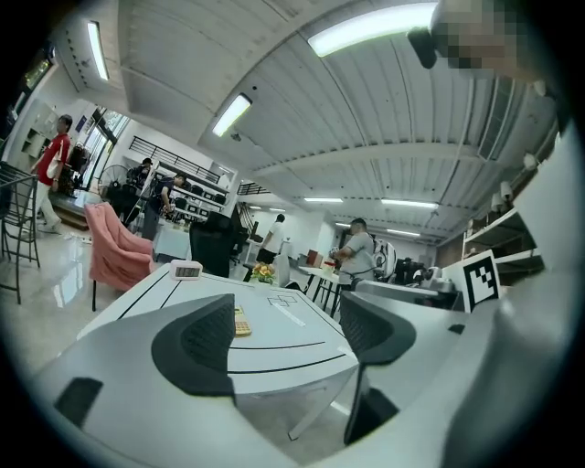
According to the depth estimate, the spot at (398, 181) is 2.40 m from the camera.
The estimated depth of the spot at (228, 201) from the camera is 3.57 m.
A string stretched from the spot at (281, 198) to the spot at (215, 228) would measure 3.86 m.
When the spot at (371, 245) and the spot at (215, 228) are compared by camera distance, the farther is the spot at (371, 245).
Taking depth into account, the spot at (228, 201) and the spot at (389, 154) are 3.79 m apart.
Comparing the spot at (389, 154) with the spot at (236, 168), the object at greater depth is the spot at (236, 168).
